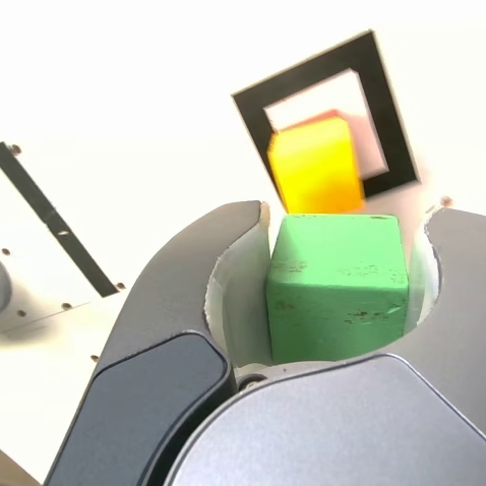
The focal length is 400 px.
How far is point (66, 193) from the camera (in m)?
0.31
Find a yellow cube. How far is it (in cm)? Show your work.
Position in the image: (312, 156)
Edge pixels: (275, 178), (355, 161)
Size in the image = sqrt((355 - 275)**2 + (178 - 161)**2) = 82 px
Actual size ~ 4.1 cm
Distance from the camera = focal length * actual size / size in the image = 400 * 4.1 / 82 = 20.0 cm
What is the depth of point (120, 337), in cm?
7.5
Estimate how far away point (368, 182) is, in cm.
28.4
